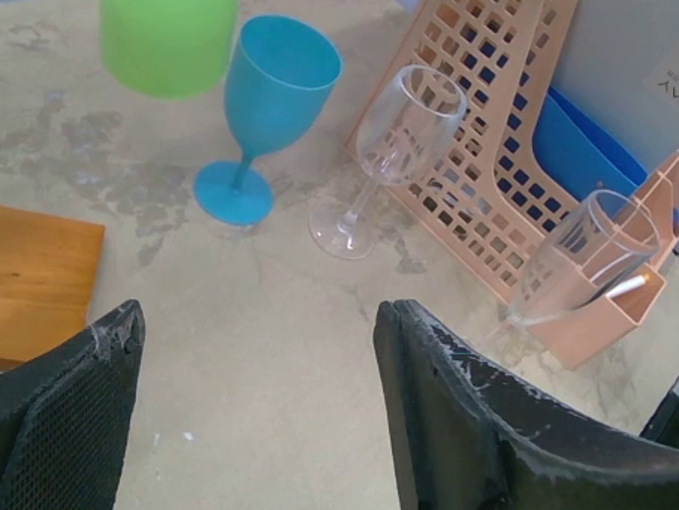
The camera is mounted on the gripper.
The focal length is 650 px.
* **the blue goblet L-R distance from jaws:** 0.026 meters to the left
* **the organizer at 491,23 left or right of hand:** Right
* **TCP to the blue goblet along tool axis:** 0.286 meters
* **remaining TCP advance to the organizer at 491,23:** 0.387 meters
